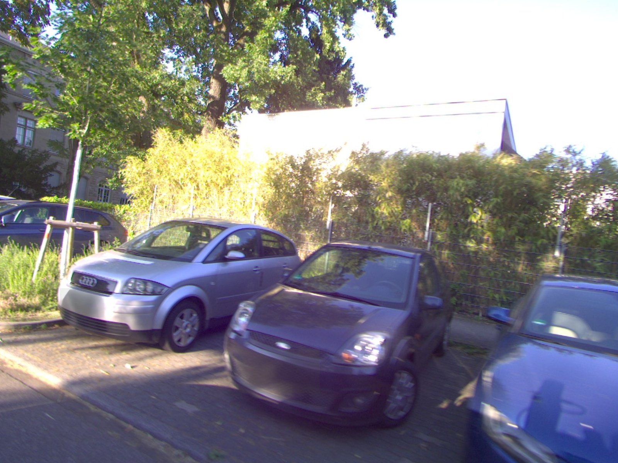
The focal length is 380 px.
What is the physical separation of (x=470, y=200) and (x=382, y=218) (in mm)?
2190

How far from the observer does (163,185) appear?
13.1 metres

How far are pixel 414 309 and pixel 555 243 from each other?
658 cm

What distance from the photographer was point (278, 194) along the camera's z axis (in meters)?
10.8

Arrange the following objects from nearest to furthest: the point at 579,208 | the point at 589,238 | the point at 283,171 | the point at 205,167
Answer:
the point at 589,238 < the point at 579,208 < the point at 283,171 < the point at 205,167

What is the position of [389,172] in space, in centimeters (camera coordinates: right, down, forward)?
(186, -131, 875)

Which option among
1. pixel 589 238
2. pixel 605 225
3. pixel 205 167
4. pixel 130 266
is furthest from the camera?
pixel 205 167

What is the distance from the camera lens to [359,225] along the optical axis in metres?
9.61

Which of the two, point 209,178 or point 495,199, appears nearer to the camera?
point 495,199

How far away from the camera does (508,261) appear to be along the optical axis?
7.95m

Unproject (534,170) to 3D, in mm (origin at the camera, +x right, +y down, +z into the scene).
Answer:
(4402, -1150, 7368)

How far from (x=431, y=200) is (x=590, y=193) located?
297cm

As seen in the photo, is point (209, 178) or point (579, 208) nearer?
point (579, 208)

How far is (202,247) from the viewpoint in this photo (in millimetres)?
5018

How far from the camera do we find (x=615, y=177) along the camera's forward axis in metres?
6.79

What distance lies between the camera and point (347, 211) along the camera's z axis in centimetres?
971

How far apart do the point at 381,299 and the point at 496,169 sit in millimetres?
5635

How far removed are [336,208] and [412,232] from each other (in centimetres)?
237

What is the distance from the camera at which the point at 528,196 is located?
25.5 ft

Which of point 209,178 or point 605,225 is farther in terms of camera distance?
point 209,178

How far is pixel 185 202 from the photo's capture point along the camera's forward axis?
1250 cm

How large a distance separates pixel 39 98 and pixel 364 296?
5.96m

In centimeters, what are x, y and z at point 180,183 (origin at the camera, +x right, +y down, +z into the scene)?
(-414, -149, 1244)
